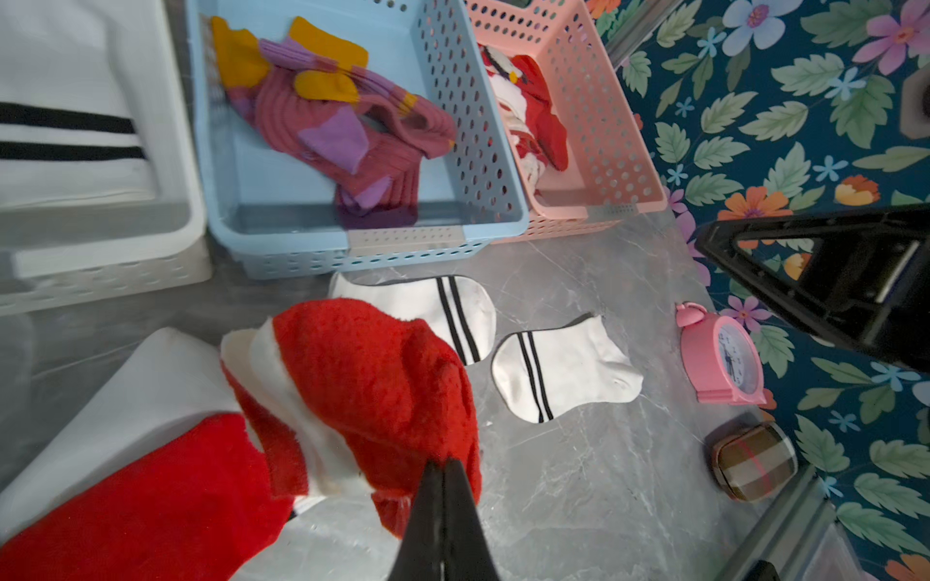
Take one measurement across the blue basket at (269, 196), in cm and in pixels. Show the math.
Actual span ≈ 21.6 cm
Edge pixels: (197, 143), (497, 110)
Apparent span = √((497 − 197)² + (143 − 110)²) = 302 px
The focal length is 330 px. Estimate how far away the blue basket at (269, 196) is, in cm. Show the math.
Depth = focal length × actual span ÷ apparent span = 330 × 21.6 ÷ 302 = 23.6 cm
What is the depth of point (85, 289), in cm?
17.9
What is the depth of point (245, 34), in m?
0.28
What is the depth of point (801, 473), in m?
0.50
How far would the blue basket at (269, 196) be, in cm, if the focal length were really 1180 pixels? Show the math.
Depth = focal length × actual span ÷ apparent span = 1180 × 21.6 ÷ 302 = 84.4 cm
